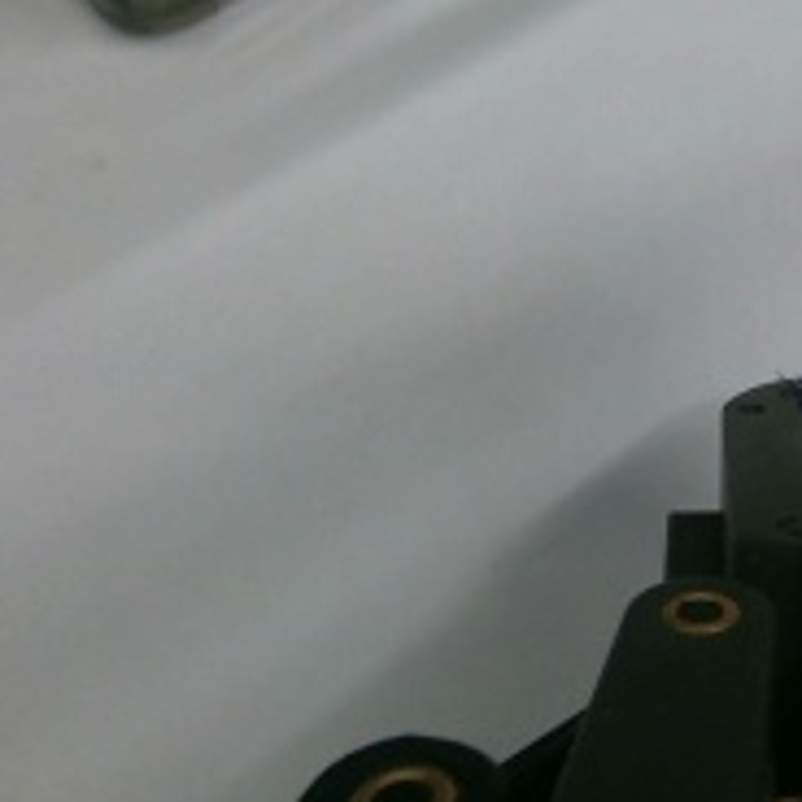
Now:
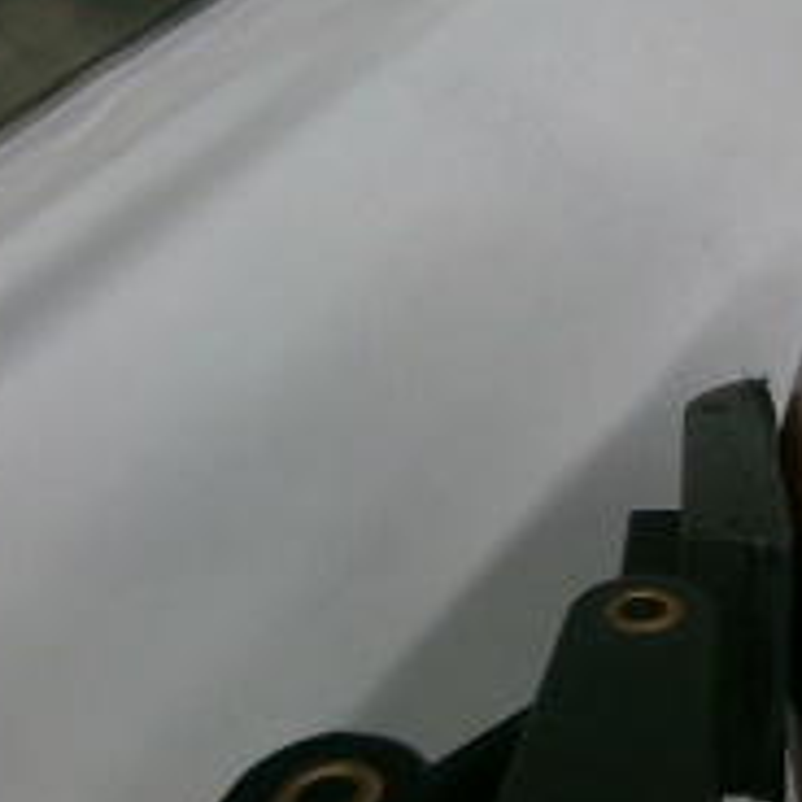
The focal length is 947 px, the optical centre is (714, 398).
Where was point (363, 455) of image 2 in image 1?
out of view
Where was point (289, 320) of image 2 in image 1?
out of view
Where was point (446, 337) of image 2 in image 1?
out of view
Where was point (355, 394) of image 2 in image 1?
out of view
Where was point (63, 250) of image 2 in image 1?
out of view
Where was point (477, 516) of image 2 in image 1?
out of view
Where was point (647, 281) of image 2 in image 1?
out of view
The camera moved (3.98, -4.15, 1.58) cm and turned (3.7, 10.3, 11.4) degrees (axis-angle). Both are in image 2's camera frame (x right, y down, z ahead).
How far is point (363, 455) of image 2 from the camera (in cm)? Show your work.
Same point in image 1: out of view, so can't triangulate
Depth: about 13.6 cm
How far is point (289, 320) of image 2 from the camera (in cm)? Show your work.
Same point in image 1: out of view, so can't triangulate
Depth: about 14.5 cm
